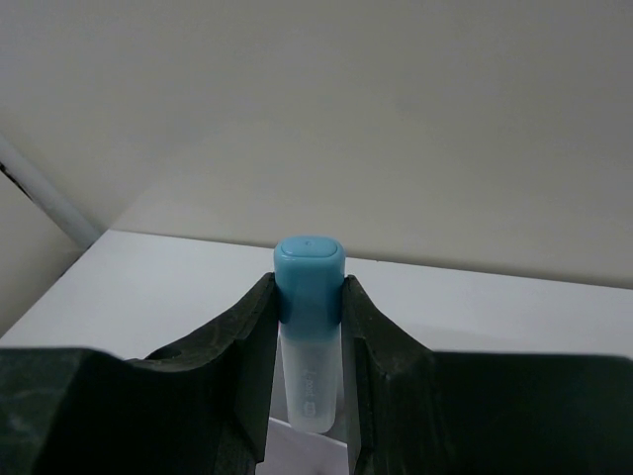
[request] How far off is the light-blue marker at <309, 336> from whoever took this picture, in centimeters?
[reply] 14.2 centimeters.
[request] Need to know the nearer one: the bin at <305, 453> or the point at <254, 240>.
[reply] The bin at <305, 453>.
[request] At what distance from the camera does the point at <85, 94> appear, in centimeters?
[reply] 40.7 centimeters.
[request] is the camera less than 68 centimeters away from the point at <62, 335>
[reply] Yes.
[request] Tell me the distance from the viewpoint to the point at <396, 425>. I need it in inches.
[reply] 2.0 inches.
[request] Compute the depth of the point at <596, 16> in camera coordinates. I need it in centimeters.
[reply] 20.5 centimeters.
